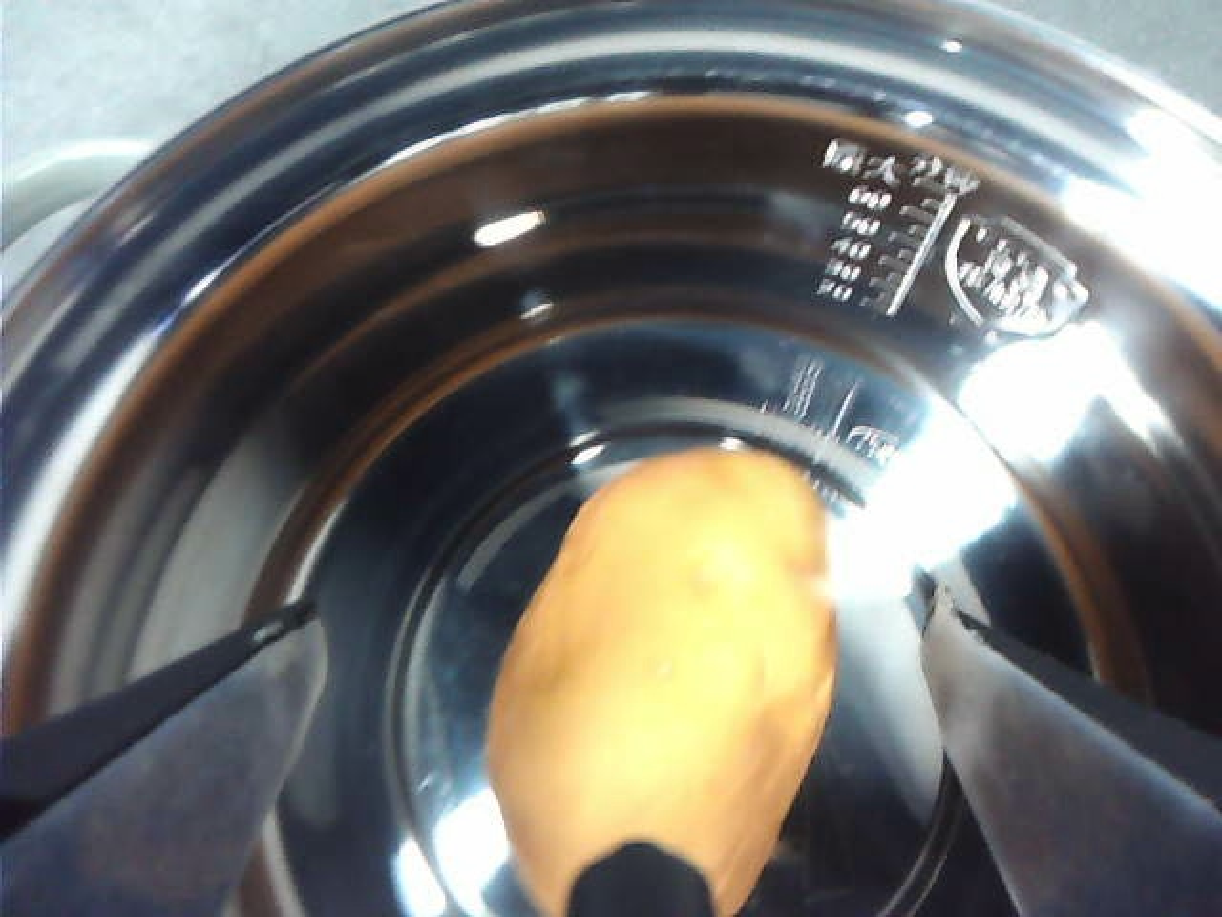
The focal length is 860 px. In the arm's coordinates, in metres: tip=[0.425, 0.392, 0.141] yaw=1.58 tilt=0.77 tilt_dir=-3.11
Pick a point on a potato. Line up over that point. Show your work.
Potato: at (663, 692)
Where the gripper would land: (626, 633)
Offset right in the image ≈ 0.006 m
Offset up in the image ≈ -0.009 m
Image right, in the arm's axes = (cos(yaw), sin(yaw)) = (cos(1.58), sin(1.58)) = (-0.009, 1.000)
Image up, in the arm's axes = (-sin(yaw), cos(yaw)) = (-1.000, -0.009)
Move = offset right × image right + offset up × image up = 0.006 × (-0.009, 1.000) + (-0.009) × (-1.000, -0.009) = (0.009, 0.006) m
Goal = tip + move = (0.425, 0.392) + (0.009, 0.006) = (0.434, 0.398) m
Length of the move = √(0.009² + 0.006²) = 0.011 m
Lined up before moving (within 0.02 m)? 0.011 < 0.02, so yes
